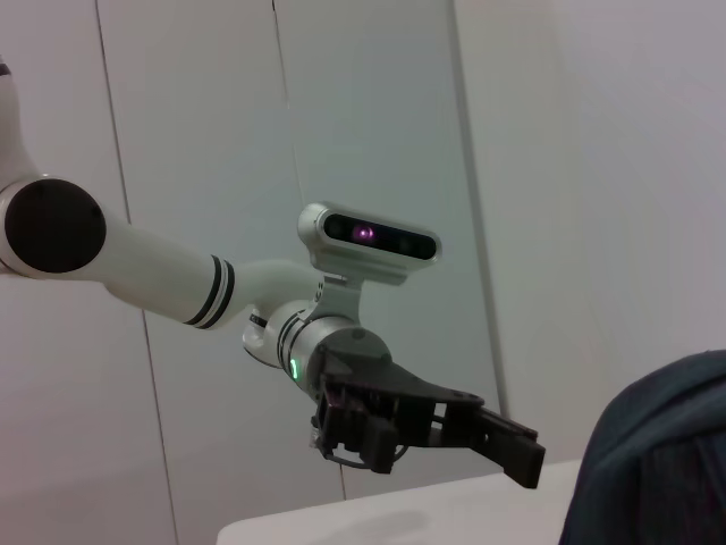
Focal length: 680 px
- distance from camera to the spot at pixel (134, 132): 1.40 metres.
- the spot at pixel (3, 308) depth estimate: 1.37 metres.
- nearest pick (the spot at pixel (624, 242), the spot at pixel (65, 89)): The spot at pixel (624, 242).
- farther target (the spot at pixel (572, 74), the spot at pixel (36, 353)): The spot at pixel (36, 353).
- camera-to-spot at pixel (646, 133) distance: 0.85 metres.
